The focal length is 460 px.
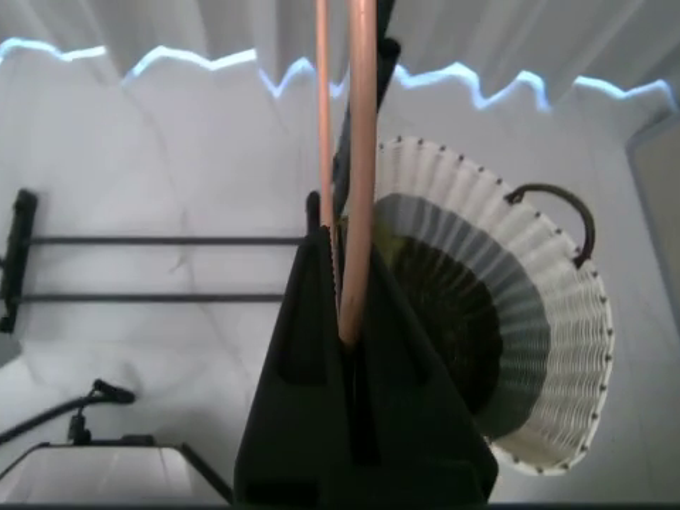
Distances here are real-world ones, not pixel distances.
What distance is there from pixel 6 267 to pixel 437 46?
1.197 metres

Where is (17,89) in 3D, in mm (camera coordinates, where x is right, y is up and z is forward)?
(-888, 456, 1167)

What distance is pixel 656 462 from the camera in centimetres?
108.7

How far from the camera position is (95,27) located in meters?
1.078

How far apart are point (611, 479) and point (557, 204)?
0.668 meters

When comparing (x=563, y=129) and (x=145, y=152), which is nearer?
(x=145, y=152)

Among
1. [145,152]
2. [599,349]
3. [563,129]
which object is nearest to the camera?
[599,349]

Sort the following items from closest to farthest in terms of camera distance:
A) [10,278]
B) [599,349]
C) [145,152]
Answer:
[599,349], [10,278], [145,152]

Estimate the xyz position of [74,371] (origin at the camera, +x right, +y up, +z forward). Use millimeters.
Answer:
(-602, -265, 975)

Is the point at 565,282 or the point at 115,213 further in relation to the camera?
the point at 115,213

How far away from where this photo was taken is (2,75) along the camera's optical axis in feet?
3.846

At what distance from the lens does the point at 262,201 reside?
1.162 meters

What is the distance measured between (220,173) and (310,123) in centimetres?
28.7

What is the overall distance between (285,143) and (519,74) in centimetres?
67.4

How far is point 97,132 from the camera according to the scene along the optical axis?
1.160 m

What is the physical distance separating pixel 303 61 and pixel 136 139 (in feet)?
1.655

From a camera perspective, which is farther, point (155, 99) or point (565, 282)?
point (155, 99)

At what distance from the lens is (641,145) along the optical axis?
1331 millimetres

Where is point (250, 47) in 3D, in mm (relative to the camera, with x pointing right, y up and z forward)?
(-253, 579, 1252)

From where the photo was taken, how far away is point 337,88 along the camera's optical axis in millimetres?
1279

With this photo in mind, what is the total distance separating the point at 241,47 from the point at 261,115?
20.0cm

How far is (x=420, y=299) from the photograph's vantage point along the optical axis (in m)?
1.110

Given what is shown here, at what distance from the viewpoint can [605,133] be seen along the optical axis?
4.534 ft
